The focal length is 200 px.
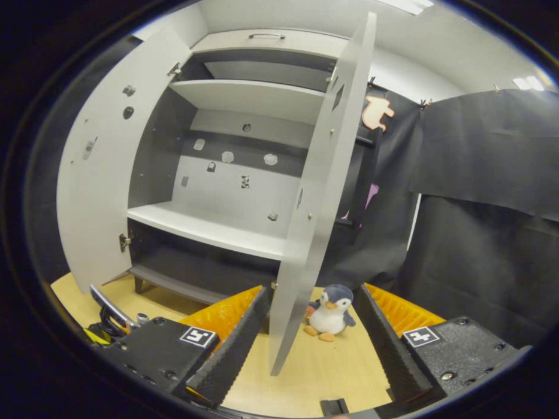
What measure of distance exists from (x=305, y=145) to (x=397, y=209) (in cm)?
66.7

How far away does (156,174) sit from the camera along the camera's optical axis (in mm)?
523

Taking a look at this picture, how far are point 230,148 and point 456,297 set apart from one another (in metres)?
1.126

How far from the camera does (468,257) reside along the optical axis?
0.444m

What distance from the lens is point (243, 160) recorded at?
2.056 feet

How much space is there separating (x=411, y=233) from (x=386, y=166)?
0.465m

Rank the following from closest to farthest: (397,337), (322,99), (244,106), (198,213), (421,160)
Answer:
(397,337) → (322,99) → (244,106) → (198,213) → (421,160)

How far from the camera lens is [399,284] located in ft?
2.719

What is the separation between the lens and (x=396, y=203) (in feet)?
2.902

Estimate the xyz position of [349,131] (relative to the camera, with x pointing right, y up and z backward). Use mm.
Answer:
(58, 77, -143)

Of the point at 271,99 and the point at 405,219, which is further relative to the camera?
the point at 405,219

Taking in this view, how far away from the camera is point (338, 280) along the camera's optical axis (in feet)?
3.239

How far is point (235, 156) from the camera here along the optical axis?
627mm

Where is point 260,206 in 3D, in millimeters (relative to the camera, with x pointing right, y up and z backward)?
(-63, 10, -641)

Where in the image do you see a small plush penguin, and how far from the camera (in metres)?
(329, 312), 0.489 metres

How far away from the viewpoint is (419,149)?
825mm

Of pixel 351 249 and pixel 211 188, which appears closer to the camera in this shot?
pixel 211 188

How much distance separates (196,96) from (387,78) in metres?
1.218
